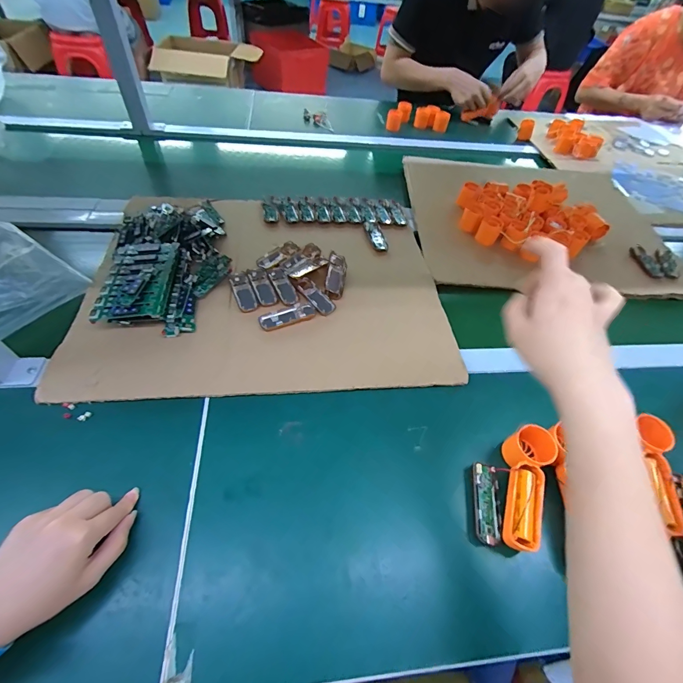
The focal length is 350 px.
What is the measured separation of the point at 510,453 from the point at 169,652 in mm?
388

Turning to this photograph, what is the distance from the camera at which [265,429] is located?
1.367ft

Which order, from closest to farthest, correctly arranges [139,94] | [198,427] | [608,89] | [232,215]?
[198,427] → [232,215] → [139,94] → [608,89]

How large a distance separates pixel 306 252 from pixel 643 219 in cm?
76.4

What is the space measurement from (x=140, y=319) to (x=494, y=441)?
0.491 metres

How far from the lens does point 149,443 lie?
0.388m

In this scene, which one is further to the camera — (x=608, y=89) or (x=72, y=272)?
(x=608, y=89)

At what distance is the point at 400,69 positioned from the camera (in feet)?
3.486

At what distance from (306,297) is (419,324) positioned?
0.582 ft

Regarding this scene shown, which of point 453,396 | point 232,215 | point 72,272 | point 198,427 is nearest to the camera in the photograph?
point 198,427

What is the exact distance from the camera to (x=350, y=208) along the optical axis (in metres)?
0.696

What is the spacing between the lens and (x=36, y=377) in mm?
424

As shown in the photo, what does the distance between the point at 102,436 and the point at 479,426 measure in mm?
445

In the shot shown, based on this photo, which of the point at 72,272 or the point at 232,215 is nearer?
the point at 72,272

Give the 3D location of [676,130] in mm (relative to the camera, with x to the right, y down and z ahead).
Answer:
(1182, -745, 1233)

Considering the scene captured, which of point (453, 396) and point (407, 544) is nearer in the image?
point (407, 544)

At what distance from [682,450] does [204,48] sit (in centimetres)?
279.0

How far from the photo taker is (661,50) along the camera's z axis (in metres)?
1.149

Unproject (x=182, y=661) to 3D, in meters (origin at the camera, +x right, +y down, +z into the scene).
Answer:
(-0.132, 0.266, 0.290)

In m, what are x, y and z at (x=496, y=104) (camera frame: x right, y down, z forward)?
(0.472, -0.725, 1.067)

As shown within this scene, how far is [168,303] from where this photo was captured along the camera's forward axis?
1.616 feet

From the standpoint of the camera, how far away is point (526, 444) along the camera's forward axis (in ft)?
1.403

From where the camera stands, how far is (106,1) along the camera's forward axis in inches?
26.54
